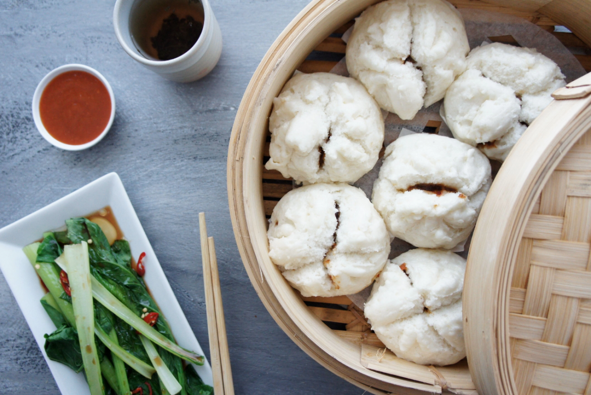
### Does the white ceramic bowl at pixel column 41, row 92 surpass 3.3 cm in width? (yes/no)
yes

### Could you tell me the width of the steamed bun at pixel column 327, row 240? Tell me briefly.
Close to 8.5 cm.

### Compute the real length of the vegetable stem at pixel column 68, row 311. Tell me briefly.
15.4 cm.

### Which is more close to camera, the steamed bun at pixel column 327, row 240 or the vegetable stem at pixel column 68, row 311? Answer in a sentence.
The steamed bun is nearer the lens.

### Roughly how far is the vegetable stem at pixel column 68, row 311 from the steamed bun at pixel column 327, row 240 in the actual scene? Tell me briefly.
approx 24.3 cm

